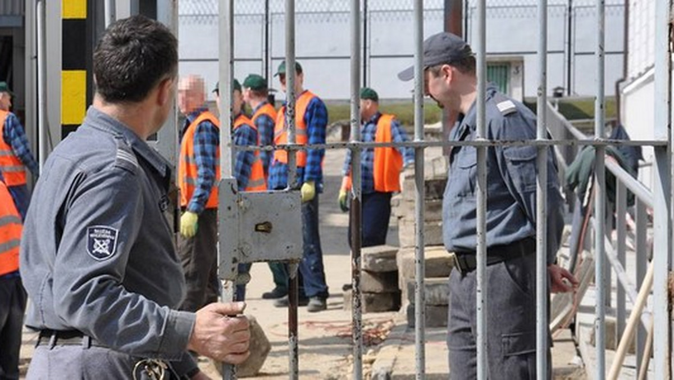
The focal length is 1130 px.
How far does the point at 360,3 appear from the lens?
9.77ft

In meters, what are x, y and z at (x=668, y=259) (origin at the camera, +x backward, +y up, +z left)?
(-3.21, -0.20, -0.94)

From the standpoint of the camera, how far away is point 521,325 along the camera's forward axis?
4164 millimetres

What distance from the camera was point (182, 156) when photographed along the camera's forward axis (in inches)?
283

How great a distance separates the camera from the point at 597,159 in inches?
126

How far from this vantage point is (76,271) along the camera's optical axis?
8.61ft

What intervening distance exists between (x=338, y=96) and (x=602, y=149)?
2369 centimetres

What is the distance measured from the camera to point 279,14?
2534 cm

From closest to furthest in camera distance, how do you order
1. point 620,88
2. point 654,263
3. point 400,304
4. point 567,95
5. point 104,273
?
point 104,273 < point 654,263 < point 400,304 < point 620,88 < point 567,95

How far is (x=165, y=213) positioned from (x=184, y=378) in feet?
1.55

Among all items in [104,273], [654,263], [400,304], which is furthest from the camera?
[400,304]

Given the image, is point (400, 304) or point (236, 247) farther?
point (400, 304)

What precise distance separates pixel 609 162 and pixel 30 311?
329 centimetres

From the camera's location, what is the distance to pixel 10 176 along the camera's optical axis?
9609 millimetres

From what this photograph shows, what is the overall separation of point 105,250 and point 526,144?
1180 mm

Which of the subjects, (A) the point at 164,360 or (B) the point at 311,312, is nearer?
(A) the point at 164,360

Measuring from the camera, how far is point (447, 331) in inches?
177

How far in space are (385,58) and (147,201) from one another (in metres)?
24.7

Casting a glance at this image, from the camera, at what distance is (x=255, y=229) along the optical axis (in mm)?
2854

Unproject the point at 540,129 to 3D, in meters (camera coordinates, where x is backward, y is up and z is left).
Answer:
(-3.15, 0.17, -0.56)

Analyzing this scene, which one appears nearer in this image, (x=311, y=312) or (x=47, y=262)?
(x=47, y=262)

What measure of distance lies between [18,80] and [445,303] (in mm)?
10934

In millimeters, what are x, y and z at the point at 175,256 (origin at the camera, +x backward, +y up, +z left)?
(-2967, -174, 423)
